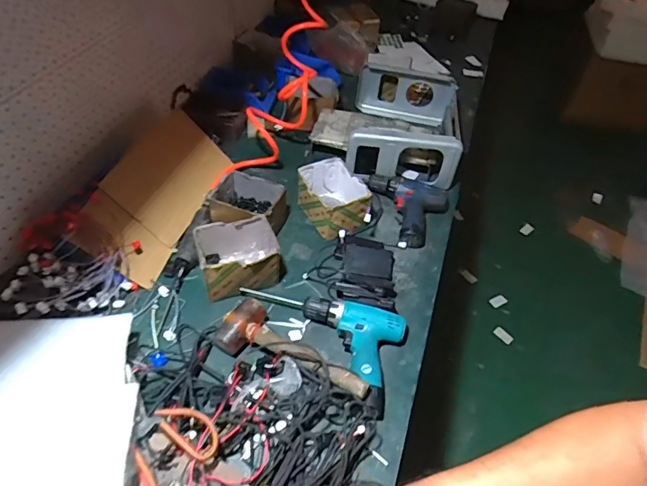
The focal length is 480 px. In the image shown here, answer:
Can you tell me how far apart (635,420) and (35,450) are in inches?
26.21

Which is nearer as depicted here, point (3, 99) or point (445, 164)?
point (3, 99)

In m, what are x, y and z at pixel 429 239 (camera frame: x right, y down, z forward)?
(0.235, -0.007, 1.059)

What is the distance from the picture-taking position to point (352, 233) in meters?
1.051

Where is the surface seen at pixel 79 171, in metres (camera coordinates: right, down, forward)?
(-0.488, -0.144, 0.954)

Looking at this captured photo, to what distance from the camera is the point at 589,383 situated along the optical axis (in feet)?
5.475

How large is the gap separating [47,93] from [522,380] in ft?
5.365

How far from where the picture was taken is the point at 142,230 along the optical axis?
922 mm

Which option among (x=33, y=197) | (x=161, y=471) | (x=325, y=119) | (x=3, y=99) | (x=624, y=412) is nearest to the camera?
(x=624, y=412)

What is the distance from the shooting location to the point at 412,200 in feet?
3.504

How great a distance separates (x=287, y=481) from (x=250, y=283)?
13.90 inches

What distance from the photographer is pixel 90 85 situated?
917 mm

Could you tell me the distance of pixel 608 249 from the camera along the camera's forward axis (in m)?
2.098

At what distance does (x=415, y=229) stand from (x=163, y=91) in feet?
2.248

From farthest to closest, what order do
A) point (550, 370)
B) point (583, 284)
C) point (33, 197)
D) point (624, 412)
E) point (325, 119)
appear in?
point (583, 284) > point (550, 370) > point (325, 119) > point (33, 197) > point (624, 412)

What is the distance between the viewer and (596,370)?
1728mm

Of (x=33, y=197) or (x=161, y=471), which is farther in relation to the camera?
(x=33, y=197)

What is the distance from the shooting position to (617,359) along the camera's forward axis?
1.770m

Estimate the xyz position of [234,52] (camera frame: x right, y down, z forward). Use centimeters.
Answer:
(-26.1, -55.8, 139.9)

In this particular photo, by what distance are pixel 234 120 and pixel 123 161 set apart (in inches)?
12.29

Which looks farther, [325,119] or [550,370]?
[550,370]

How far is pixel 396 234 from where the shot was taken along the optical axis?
1061mm

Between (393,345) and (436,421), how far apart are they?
0.945 m
